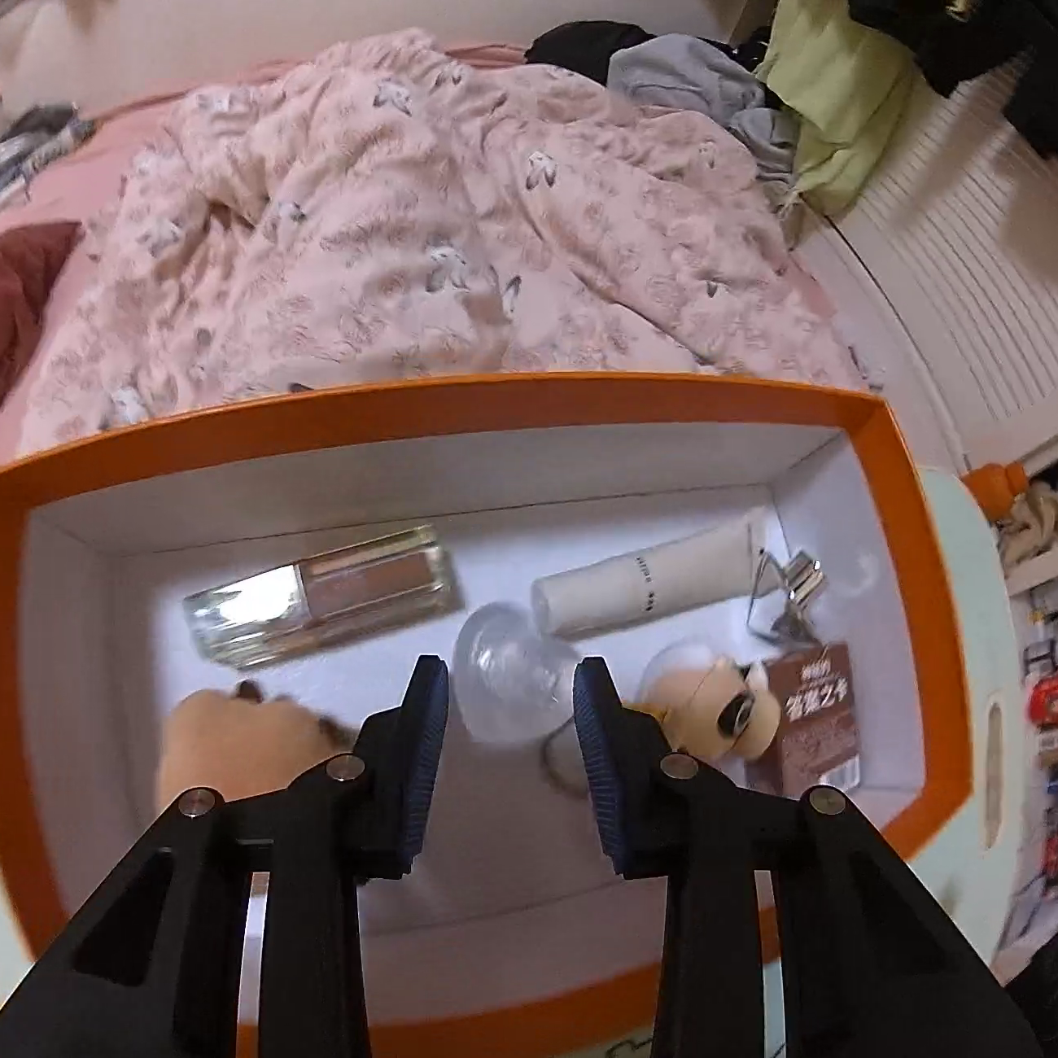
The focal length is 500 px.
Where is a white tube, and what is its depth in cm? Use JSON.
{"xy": [706, 567], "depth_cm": 14.9}
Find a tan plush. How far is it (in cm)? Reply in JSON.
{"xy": [235, 744], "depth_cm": 10.0}
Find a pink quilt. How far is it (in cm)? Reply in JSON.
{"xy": [380, 211], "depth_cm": 33.6}
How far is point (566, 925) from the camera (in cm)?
12.0
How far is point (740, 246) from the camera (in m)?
0.54
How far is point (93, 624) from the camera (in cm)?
10.7
